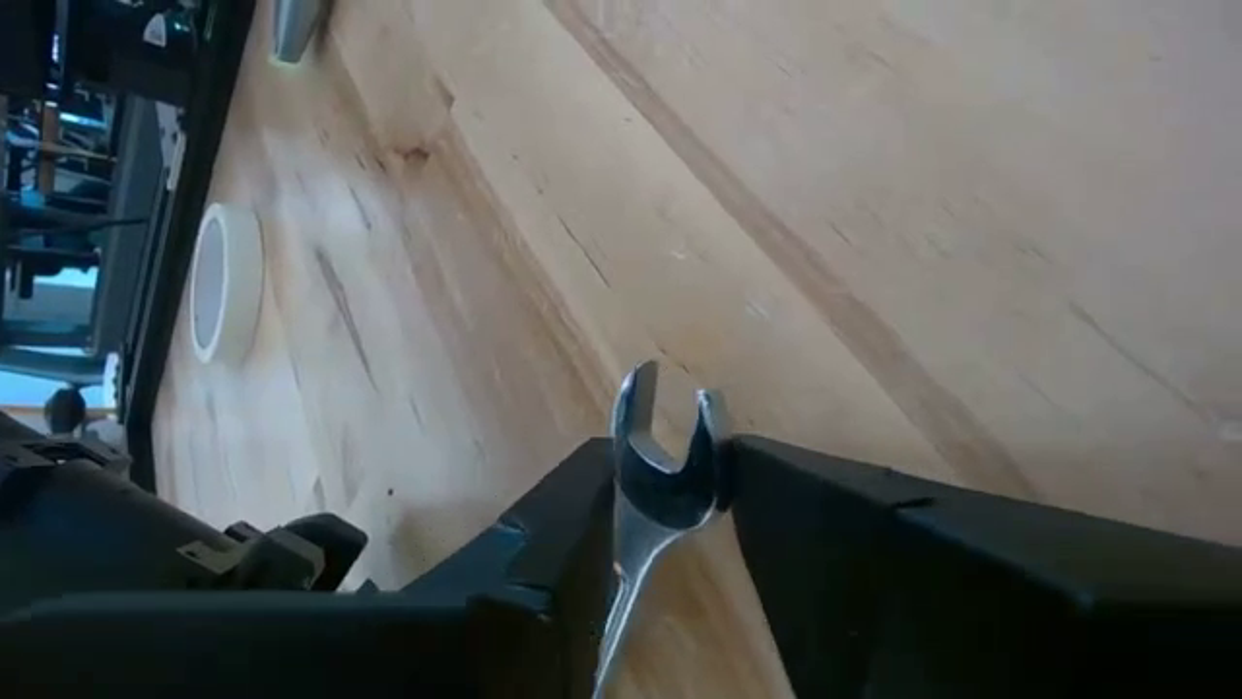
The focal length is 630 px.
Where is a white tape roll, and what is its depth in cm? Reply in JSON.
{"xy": [226, 278], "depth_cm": 36.0}
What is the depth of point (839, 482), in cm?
7.1
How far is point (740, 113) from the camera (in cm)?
12.9
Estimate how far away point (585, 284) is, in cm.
16.2
